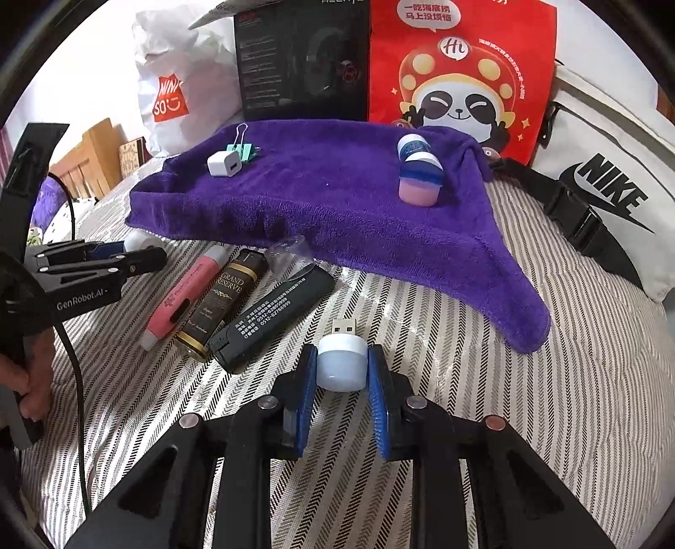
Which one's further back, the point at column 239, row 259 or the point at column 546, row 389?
the point at column 239, row 259
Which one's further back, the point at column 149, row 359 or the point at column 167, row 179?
the point at column 167, row 179
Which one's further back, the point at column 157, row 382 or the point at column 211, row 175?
the point at column 211, row 175
